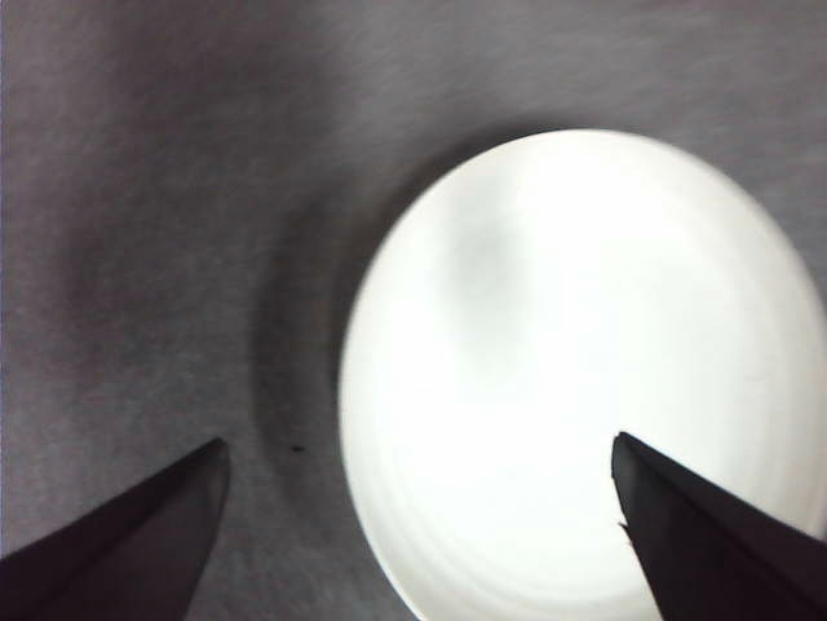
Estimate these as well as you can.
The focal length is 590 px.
Relative to where the hand is now, is the white plate at pixel column 584, row 285 left or right? Use a full sentence.
Relative to the gripper, the white plate at pixel column 584, row 285 is on the right.
Give the along-axis distance from the fingertip plane to the white plate at pixel column 584, row 285. (Unit: millimeters) Use a full sentence.
In the pointing direction, the distance still to close between the jaws and the white plate at pixel column 584, row 285 is 124 millimeters.
